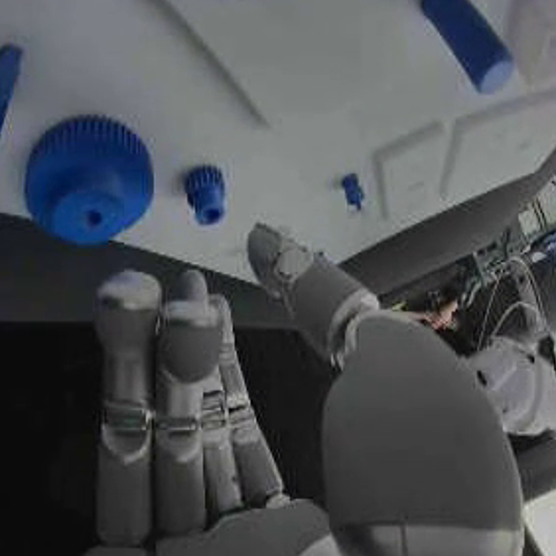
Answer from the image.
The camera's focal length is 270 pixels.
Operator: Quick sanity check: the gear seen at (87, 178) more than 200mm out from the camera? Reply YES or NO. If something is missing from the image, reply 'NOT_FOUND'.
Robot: NO
